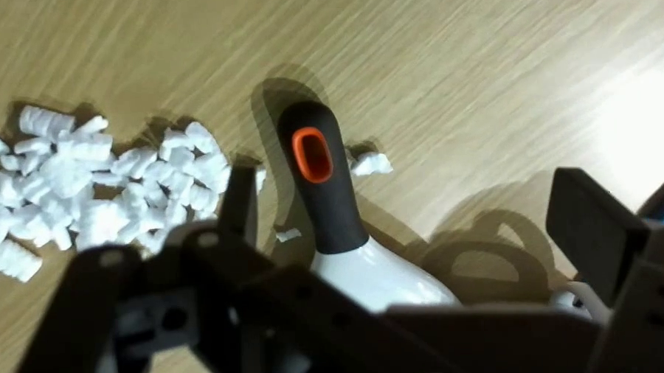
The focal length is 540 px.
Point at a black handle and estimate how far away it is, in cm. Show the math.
Position in the image: (310, 133)
Endpoints: (295, 184), (349, 169)
Span in the image = √((349 − 295)² + (184 − 169)²) = 56 px
Real span ≈ 3.4 cm
Depth = focal length × real span ÷ span in the image = 540 × 3.4 ÷ 56 = 32.8 cm
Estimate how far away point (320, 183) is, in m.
0.33
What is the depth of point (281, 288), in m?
0.09
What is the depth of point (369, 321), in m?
0.09
